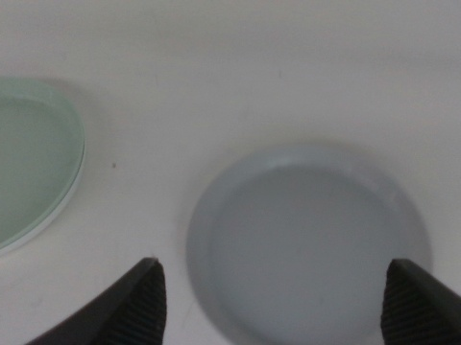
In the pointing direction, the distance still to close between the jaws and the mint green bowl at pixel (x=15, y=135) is 11in.
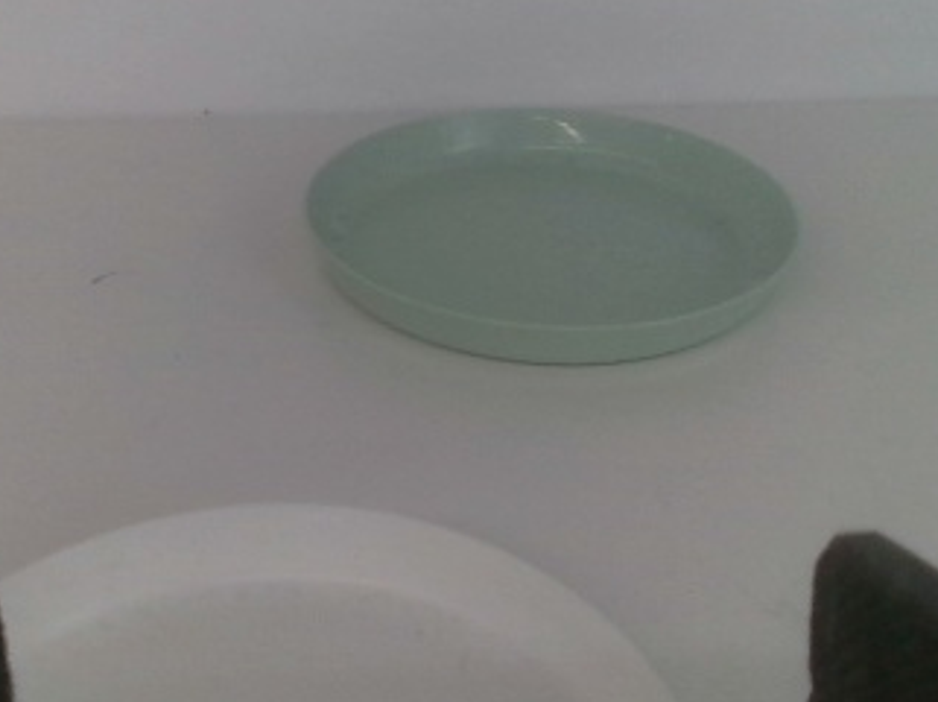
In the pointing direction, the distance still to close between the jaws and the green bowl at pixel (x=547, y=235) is 16in.
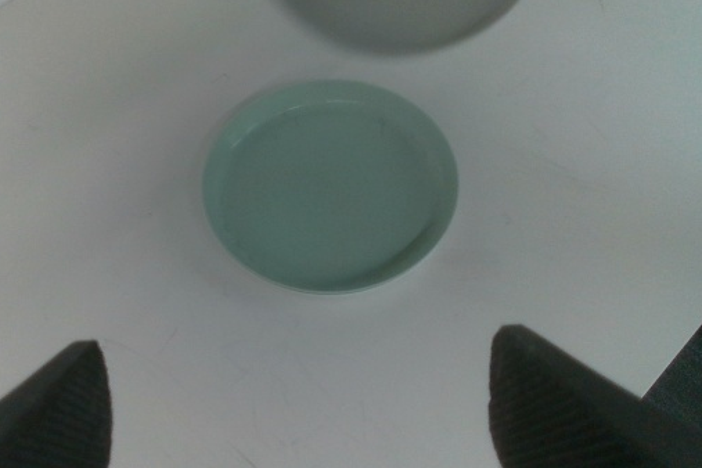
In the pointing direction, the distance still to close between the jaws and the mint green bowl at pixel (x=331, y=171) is 15in.
